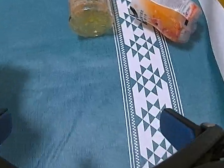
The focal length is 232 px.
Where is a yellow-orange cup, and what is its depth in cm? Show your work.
Position in the image: (88, 4)
Edge pixels: (69, 8), (109, 1)
Size in the image = sqrt((109 - 69)^2 + (8 - 1)^2) = 41 px
Physical size ≈ 5.4 cm
Depth = focal length * physical size / size in the image = 232 * 5.4 / 41 = 30.6 cm
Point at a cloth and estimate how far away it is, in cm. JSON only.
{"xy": [49, 67], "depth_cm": 32.1}
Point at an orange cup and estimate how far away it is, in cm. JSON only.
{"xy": [165, 14], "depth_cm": 27.3}
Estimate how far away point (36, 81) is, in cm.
31.3
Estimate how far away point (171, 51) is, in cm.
29.9
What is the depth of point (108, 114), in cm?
27.4
